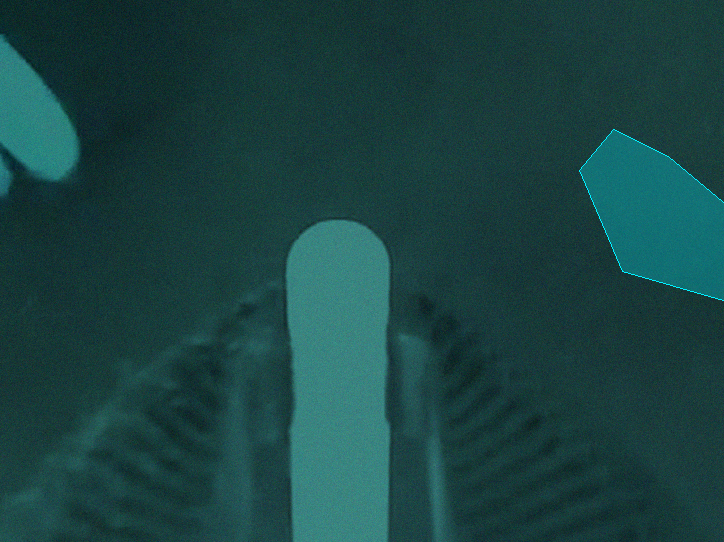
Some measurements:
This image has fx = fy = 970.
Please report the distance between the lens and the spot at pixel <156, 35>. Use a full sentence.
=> The spot at pixel <156, 35> appears at a camera distance of 171 millimetres.
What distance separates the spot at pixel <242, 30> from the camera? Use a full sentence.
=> The spot at pixel <242, 30> appears at a camera distance of 172 millimetres.
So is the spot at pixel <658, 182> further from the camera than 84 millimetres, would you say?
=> yep
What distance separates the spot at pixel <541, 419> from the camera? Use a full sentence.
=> The distance between the camera and the spot at pixel <541, 419> comes out to 110 millimetres.
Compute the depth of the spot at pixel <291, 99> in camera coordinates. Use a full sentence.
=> The spot at pixel <291, 99> sits 176 millimetres from the camera.
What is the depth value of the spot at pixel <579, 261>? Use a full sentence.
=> The spot at pixel <579, 261> has a depth from the camera of 191 millimetres.
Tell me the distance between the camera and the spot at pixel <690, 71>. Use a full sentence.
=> Relative to the camera, the spot at pixel <690, 71> sits at a depth of 182 millimetres.
